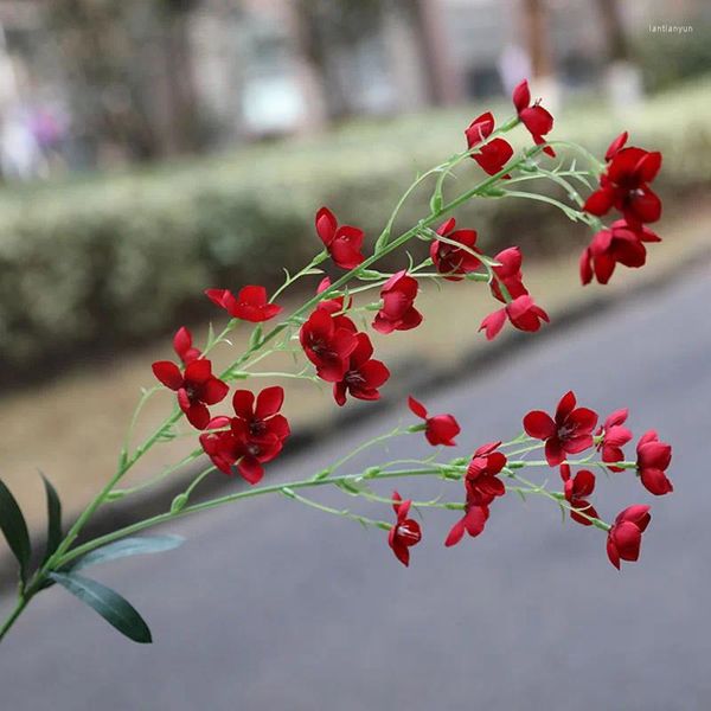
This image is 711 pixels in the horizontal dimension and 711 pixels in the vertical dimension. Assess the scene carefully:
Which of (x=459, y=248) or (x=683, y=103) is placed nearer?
(x=459, y=248)

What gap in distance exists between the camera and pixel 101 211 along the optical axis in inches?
231

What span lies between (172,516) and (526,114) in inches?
13.6

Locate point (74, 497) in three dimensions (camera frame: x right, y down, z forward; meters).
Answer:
(-0.98, 0.50, 4.39)

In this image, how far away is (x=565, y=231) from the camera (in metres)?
7.82

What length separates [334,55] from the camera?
17.9m

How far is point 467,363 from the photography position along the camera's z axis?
5969 millimetres

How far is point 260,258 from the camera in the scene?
647 centimetres

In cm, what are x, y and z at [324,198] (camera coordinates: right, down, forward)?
(-17, -87, 693)

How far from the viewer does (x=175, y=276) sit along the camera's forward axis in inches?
237

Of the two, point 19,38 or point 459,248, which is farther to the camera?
point 19,38

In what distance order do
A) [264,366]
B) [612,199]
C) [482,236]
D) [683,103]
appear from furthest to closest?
[683,103]
[482,236]
[264,366]
[612,199]

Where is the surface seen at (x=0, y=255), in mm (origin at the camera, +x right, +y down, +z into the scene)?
(-1530, -432, 5414)

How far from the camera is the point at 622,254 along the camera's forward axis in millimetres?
643

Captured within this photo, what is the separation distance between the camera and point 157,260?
5.99 meters

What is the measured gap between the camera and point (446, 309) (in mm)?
6613

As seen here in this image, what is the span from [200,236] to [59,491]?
2.11 meters

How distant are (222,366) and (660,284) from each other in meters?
3.14

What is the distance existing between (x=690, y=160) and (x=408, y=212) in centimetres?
312

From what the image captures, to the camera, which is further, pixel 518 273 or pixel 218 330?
pixel 218 330

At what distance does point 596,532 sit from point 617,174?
3296 millimetres

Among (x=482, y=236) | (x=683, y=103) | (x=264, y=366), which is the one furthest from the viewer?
(x=683, y=103)

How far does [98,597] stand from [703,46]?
16669 millimetres
